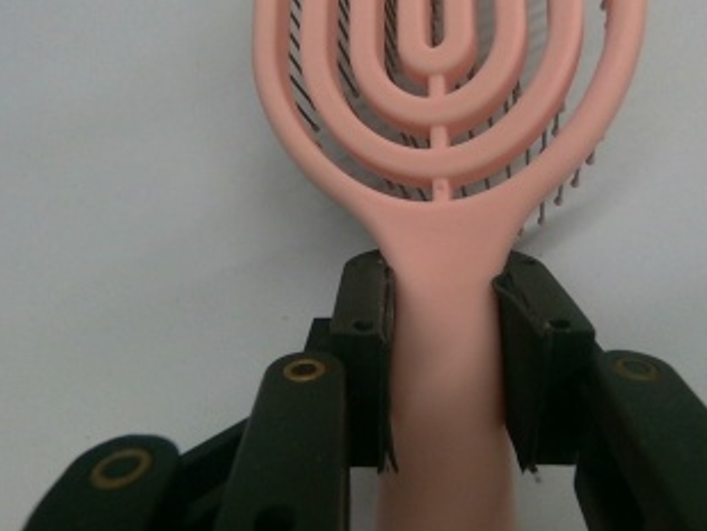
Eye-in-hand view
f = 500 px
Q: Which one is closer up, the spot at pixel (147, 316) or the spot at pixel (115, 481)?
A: the spot at pixel (115, 481)
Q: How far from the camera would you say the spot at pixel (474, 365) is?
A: 7.7 cm
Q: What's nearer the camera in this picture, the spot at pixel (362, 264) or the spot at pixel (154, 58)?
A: the spot at pixel (362, 264)
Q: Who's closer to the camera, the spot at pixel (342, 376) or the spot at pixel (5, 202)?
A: the spot at pixel (342, 376)
